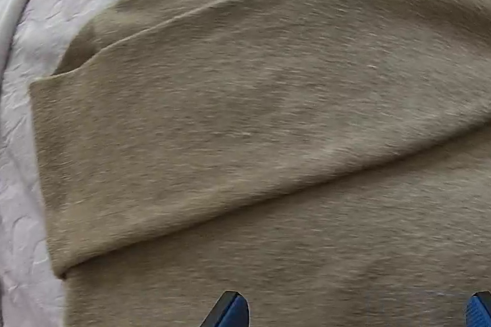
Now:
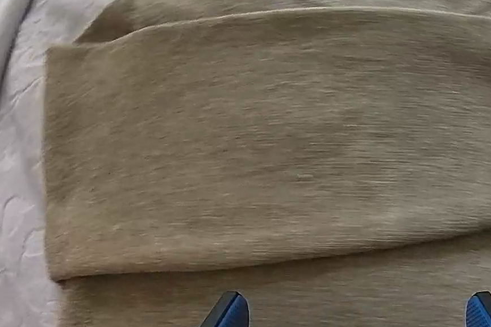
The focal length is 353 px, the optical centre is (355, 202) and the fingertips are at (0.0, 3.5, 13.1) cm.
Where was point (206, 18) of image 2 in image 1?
[154, 26]
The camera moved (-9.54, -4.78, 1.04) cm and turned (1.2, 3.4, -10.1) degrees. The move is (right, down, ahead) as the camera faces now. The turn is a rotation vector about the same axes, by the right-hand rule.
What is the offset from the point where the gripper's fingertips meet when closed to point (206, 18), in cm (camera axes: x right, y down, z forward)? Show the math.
Match in image 1: (154, 26)
Lens distortion: too large to triangulate
Depth by eye ≈ 15.3 cm
Right of the camera ≈ -7.7 cm
Down from the camera ≈ -9.5 cm
Offset = (right, down, depth) − fingertips = (-7.7, -9.5, 15.3) − (0.0, 3.5, 13.1) = (-7.7, -13.0, 2.2) cm
Between the fingers? no
